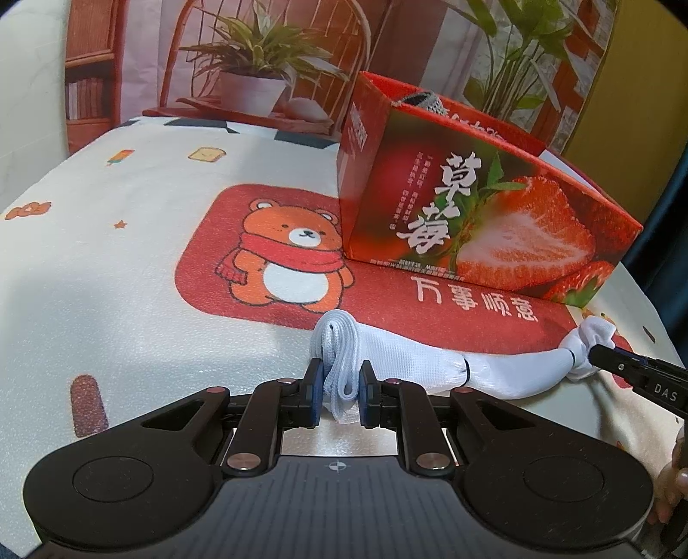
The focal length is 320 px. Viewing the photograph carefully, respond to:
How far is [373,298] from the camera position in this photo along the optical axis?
230mm

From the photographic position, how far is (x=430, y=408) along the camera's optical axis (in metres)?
0.084

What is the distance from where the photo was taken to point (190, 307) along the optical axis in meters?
0.184

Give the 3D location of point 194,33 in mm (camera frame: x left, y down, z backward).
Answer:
(284, -505, -434)

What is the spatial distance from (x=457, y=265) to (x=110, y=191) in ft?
1.098

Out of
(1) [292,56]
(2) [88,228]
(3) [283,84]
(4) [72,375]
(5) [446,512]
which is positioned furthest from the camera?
(3) [283,84]

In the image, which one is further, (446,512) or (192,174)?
(192,174)

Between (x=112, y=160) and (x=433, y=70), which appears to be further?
(x=433, y=70)

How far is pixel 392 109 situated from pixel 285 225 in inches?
5.36

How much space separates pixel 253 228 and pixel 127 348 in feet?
0.468

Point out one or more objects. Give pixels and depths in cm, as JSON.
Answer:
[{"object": "white cloth", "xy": [430, 366], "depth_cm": 16.2}]

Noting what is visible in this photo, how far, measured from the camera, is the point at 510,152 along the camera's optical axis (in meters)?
0.185

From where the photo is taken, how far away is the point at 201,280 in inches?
7.96

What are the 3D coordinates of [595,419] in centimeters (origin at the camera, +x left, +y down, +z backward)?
(-21.4, 10.8, -18.7)

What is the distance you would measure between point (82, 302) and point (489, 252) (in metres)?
0.307

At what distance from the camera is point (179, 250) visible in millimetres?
217

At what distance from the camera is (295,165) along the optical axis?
0.366 metres

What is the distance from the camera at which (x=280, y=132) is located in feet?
1.514
